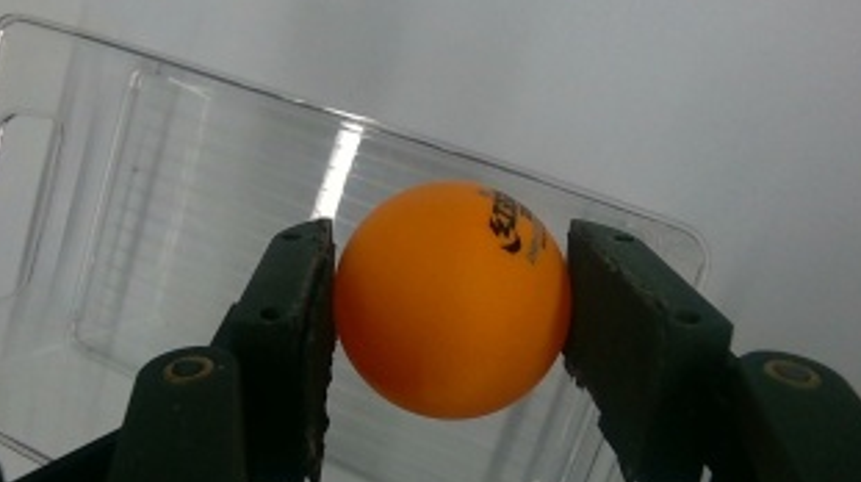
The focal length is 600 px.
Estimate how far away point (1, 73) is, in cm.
32.8
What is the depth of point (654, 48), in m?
0.239
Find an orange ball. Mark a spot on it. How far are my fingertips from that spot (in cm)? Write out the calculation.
Where the fingertips would meet: at (449, 270), depth ≈ 11.4 cm
Orange ball: at (452, 278), depth ≈ 8.0 cm
Forward = object depth - fingertip depth = 8.0 - 11.4 = -3.4 cm
Right of the fingertips ≈ -0.2 cm
Down from the fingertips ≈ -0.1 cm
Distance = sqrt(forward^2 + right^2 + down^2) = sqrt((-3.4)^2 + (-0.2)^2 + (-0.1)^2) = 3.4 cm
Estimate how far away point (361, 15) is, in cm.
27.0
